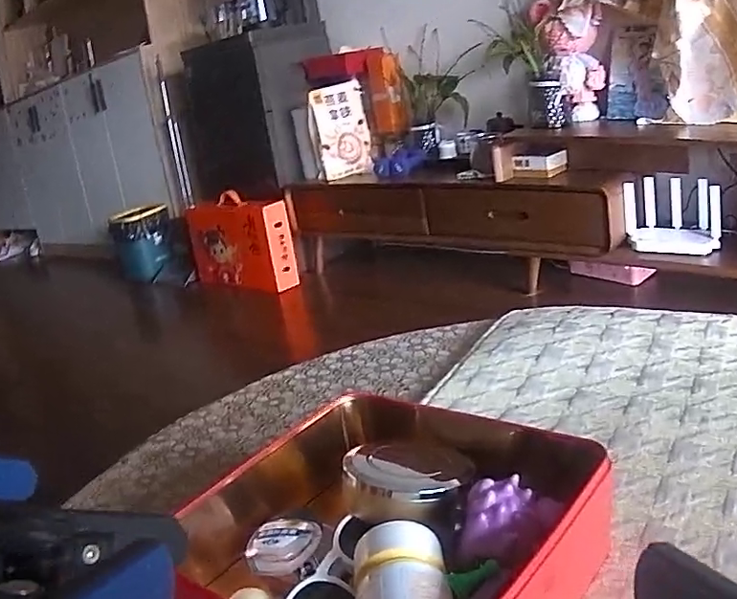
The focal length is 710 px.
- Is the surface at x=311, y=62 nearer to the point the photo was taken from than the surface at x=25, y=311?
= Yep.
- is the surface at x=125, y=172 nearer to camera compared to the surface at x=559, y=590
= Nope.
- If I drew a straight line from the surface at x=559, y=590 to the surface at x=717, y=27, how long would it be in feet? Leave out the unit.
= 5.7
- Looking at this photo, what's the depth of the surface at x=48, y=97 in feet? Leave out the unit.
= 11.1
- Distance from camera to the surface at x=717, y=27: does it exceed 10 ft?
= Nope.
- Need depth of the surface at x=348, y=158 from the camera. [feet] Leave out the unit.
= 7.8
